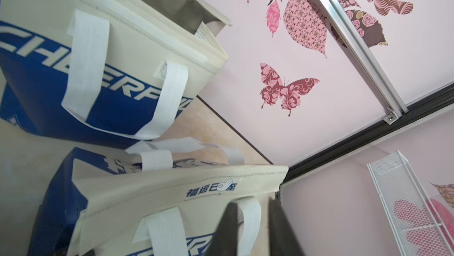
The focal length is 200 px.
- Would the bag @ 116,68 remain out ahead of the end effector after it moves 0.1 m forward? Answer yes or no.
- yes
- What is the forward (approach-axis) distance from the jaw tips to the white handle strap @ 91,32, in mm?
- roughly 129 mm
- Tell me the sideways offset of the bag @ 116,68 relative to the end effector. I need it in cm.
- 16.1 cm left
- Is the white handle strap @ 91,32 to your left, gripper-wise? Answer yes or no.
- yes
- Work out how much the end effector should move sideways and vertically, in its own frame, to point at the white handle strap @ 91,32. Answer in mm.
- 154 mm left, 59 mm up
